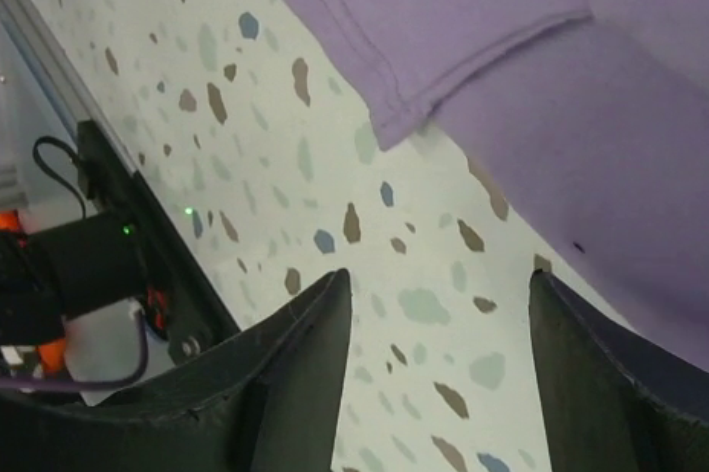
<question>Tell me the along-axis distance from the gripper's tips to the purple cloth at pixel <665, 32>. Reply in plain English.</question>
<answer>To be level with the purple cloth at pixel <665, 32>, the gripper must still advance 0.038 meters.</answer>
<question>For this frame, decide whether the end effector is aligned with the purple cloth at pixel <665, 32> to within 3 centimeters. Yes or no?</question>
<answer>no</answer>
